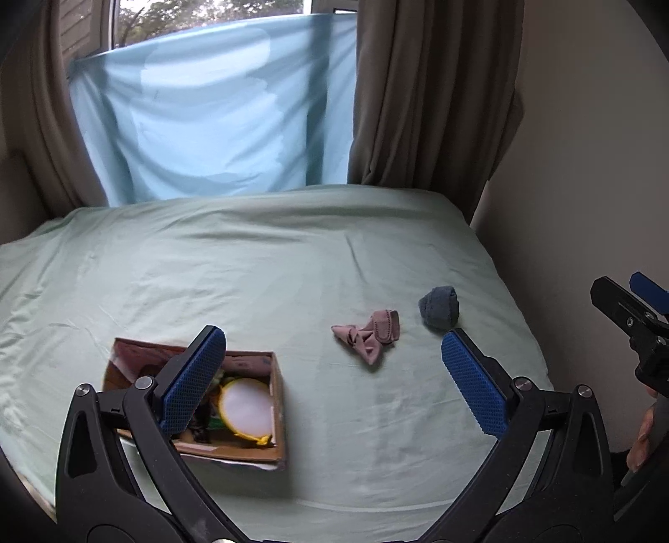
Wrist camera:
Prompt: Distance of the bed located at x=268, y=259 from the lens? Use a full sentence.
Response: Seen from the camera, the bed located at x=268, y=259 lies at a depth of 59.7 centimeters.

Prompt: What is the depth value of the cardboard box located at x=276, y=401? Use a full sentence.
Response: The range from the camera to the cardboard box located at x=276, y=401 is 30.5 centimeters.

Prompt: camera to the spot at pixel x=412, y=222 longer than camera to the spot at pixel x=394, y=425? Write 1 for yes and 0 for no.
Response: 1

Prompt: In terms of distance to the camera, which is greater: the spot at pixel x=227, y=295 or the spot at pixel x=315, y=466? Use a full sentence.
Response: Of the spot at pixel x=227, y=295 and the spot at pixel x=315, y=466, the one farther from the camera is the spot at pixel x=227, y=295.

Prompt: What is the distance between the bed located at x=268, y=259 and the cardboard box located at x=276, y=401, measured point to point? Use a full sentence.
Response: The segment joining the bed located at x=268, y=259 and the cardboard box located at x=276, y=401 has a length of 35.9 centimeters.

